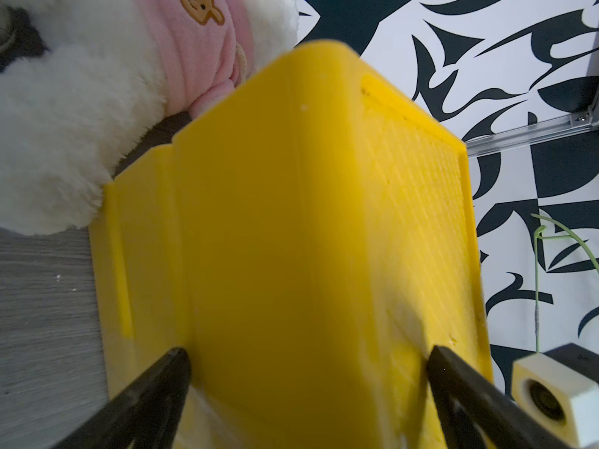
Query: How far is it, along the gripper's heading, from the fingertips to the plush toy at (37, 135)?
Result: 6.9 centimetres or so.
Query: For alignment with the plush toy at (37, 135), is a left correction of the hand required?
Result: Yes
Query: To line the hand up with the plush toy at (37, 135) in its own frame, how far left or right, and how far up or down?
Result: It's 13.4 centimetres to the left and 6.5 centimetres up in the gripper's frame.
